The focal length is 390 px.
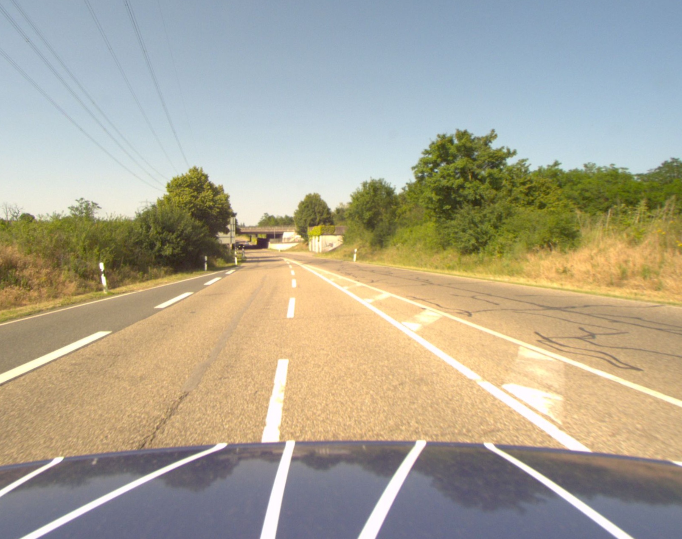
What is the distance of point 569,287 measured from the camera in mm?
14408

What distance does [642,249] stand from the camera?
14478 mm

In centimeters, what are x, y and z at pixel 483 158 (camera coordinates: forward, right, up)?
(2480, 849, 687)

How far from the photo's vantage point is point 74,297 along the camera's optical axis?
13088 mm

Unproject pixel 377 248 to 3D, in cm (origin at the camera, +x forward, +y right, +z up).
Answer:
(3943, 325, 211)

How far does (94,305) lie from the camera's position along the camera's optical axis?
11088mm

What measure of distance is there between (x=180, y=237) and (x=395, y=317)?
18.2 meters

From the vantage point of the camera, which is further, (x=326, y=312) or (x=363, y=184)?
(x=363, y=184)

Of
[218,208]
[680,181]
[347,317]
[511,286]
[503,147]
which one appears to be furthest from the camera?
[680,181]

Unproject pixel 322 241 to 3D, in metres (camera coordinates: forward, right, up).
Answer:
(61.77, -3.46, 4.56)

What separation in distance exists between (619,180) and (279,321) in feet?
171

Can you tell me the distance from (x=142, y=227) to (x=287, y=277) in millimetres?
10137

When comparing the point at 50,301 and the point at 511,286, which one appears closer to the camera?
the point at 50,301

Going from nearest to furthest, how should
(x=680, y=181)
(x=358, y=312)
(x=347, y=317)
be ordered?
1. (x=347, y=317)
2. (x=358, y=312)
3. (x=680, y=181)

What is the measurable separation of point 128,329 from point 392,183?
3644 cm

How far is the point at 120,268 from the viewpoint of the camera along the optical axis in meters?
18.3

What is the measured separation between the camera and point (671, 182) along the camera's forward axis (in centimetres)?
4746

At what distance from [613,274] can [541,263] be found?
3.62 m

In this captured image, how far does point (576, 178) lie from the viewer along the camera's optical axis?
2093 inches

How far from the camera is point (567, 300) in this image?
11.1m

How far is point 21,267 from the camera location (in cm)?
1291

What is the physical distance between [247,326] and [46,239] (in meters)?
11.5

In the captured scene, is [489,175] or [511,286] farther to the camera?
[489,175]
